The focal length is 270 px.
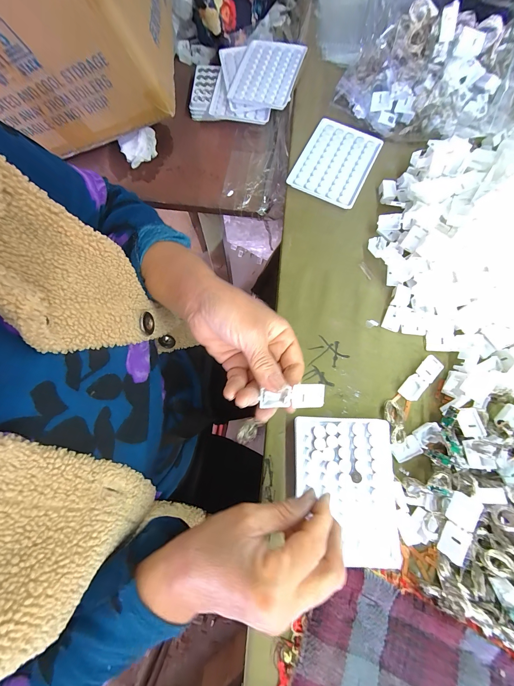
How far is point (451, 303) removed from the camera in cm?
31.0

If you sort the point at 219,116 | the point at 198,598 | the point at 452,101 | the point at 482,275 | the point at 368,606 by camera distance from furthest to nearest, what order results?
the point at 219,116 → the point at 452,101 → the point at 482,275 → the point at 368,606 → the point at 198,598

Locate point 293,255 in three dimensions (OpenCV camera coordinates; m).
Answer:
(0.046, -0.113, 0.347)

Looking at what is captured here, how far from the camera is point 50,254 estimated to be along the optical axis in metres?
0.211

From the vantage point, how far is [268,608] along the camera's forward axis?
15.3 cm

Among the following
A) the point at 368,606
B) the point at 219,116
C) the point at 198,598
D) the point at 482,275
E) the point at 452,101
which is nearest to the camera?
the point at 198,598

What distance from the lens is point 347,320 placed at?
0.318 metres

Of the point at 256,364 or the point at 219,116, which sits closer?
the point at 256,364

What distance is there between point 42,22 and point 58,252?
0.252 m

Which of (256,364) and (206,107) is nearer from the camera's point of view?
(256,364)

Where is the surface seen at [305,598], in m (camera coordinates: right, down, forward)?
(0.031, 0.161, 0.170)

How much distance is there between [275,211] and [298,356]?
26.9 cm

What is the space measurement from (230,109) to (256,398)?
1.480ft

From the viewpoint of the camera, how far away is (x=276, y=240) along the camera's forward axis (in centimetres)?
106.7

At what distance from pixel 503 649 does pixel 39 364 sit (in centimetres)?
43.8

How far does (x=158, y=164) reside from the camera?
42.7 cm

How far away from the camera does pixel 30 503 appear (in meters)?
0.171

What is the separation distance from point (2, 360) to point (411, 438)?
356mm

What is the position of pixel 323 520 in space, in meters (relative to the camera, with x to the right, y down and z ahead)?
(0.047, 0.125, 0.191)

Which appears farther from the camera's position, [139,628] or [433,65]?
[433,65]

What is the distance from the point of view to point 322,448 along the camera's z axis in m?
0.267

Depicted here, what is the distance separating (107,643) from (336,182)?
508 millimetres

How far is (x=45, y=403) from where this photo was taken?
7.85 inches
